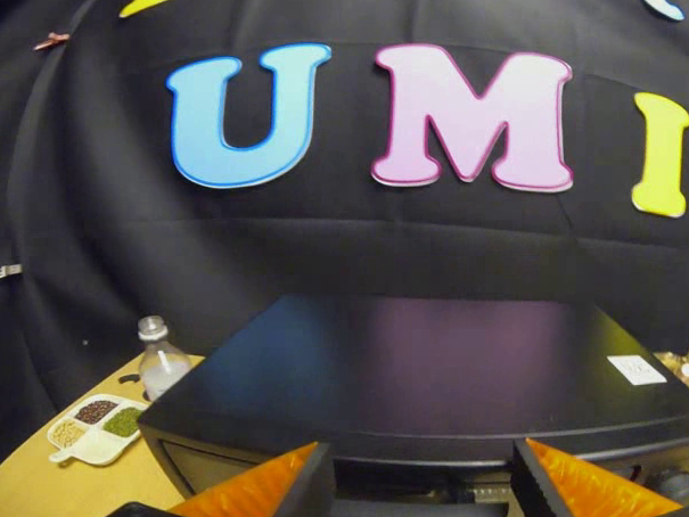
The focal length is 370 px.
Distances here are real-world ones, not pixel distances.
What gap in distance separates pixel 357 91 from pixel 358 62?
0.071 metres

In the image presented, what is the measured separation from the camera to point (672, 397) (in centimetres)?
13.5

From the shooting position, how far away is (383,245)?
64.5 cm

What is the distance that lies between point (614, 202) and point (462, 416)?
646 mm

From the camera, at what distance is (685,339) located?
58.9 cm

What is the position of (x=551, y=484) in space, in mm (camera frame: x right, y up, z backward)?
(62, -81, -83)

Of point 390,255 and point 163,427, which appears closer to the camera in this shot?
point 163,427

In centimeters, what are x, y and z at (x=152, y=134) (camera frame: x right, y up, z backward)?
(-40.4, 29.3, -65.0)

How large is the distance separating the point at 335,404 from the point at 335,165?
527mm

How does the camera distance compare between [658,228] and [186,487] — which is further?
[658,228]

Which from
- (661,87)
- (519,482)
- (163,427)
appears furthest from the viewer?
(661,87)

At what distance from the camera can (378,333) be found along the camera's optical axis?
26.3 centimetres

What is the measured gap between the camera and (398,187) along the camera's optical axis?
62.5 cm

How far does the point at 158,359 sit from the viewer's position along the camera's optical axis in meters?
0.312

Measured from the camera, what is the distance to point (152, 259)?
0.686 meters

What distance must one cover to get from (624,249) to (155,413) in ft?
2.550

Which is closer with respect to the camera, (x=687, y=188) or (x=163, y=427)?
(x=163, y=427)

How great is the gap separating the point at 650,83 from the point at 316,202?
0.757 metres

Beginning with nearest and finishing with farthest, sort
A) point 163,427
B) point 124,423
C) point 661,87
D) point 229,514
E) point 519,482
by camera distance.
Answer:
point 229,514 → point 519,482 → point 163,427 → point 124,423 → point 661,87

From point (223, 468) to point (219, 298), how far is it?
56.5 centimetres

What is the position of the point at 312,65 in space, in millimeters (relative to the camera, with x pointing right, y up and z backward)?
(-78, 405, -600)

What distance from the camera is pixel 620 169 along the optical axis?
0.555 m

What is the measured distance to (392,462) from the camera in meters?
0.133
